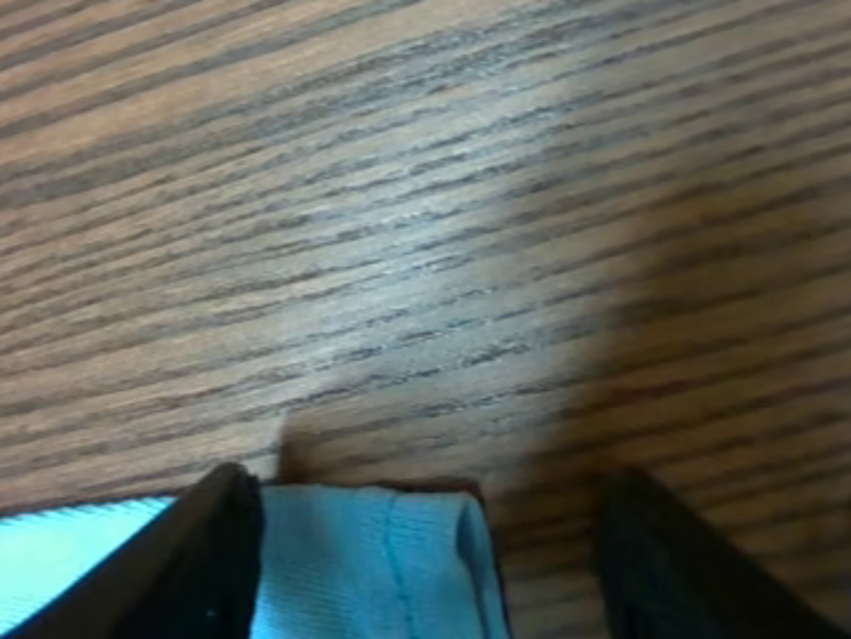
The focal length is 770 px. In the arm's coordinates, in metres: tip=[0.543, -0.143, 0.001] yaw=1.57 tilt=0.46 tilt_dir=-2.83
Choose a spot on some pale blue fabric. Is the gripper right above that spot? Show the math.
Pale blue fabric: at (378, 569)
Spot straight below the gripper: (431, 492)
Gap right in the image ≈ -0.006 m
Gap up in the image ≈ -0.011 m
Image right, in the arm's axes = (cos(yaw), sin(yaw)) = (cos(1.57), sin(1.57)) = (0.001, 1.000)
Image up, in the arm's axes = (-sin(yaw), cos(yaw)) = (-1.000, 0.001)
Move = gap right * image right + gap up * image up = -0.006 * (0.001, 1.000) + (-0.011) * (-1.000, 0.001) = (0.011, -0.006) m
Target = tip + move = (0.543, -0.143) + (0.011, -0.006) = (0.554, -0.149) m
Distance to move = sqrt(0.011^2 + (-0.006)^2) = 0.013 m
Lined up (within 0.02 m)? 0.013 < 0.02, so yes
